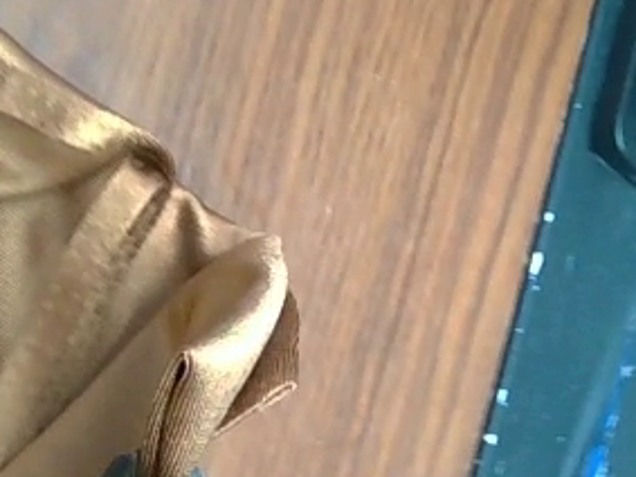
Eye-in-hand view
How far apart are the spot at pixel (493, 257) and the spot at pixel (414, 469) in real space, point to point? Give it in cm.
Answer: 6.9
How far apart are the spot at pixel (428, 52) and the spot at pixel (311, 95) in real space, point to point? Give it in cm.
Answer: 4.8
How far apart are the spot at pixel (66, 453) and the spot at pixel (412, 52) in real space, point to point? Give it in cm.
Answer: 14.8
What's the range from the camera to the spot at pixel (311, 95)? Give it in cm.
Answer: 21.9
